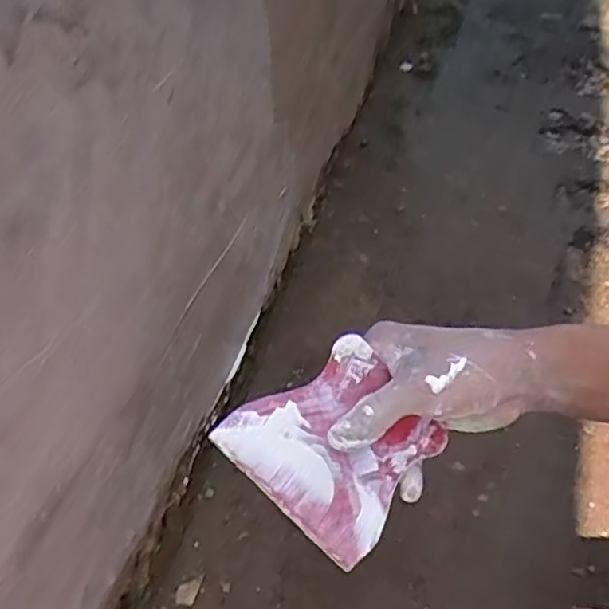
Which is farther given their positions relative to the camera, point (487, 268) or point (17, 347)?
point (487, 268)

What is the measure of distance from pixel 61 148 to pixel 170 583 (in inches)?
17.72

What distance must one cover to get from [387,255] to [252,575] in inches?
19.65

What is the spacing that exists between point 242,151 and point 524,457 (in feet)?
1.46

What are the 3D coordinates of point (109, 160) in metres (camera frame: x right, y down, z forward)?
(-0.100, -0.074, 0.327)

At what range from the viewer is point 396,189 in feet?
3.41

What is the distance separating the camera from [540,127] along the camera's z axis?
1.21 meters

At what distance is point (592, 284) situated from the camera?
0.92m

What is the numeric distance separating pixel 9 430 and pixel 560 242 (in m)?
0.89

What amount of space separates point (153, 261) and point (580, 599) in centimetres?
51.0

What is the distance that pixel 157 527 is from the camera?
0.58 meters

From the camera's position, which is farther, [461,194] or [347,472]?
[461,194]

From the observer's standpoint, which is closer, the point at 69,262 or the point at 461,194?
the point at 69,262

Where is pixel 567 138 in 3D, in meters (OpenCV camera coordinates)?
(0.493, -0.312, 1.199)

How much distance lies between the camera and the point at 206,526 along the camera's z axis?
62.9cm

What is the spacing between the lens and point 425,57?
1476 millimetres

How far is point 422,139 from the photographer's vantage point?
1.24 m

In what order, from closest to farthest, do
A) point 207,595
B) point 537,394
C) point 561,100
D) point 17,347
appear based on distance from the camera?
point 17,347 < point 537,394 < point 207,595 < point 561,100

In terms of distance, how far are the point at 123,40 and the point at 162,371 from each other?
0.796 ft

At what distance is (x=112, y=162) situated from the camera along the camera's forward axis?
0.33 metres

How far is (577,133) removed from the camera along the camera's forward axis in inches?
47.85

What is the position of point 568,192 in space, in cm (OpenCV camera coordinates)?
(45.0, -19.1, 108.8)

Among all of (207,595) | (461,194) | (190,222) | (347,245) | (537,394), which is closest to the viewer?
(537,394)
